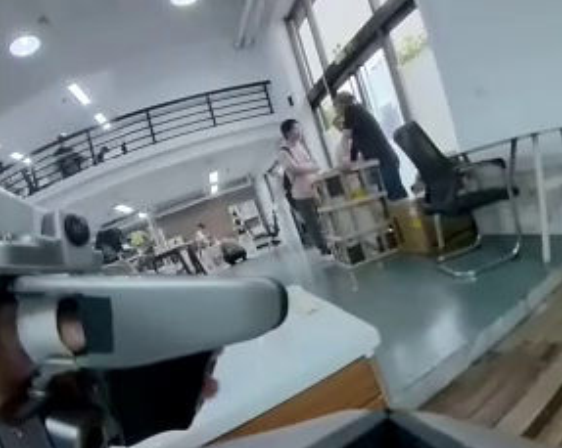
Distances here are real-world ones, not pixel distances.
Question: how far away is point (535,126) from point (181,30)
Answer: 6.7 m

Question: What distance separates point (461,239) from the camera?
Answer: 2.1 m

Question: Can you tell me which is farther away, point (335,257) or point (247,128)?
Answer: point (247,128)

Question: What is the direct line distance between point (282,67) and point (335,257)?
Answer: 4.3 m

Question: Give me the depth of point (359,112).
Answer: 2.5 m

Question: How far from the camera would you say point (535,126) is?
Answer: 1.5 m

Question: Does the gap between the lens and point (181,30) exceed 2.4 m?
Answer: yes

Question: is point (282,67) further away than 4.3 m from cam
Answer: yes

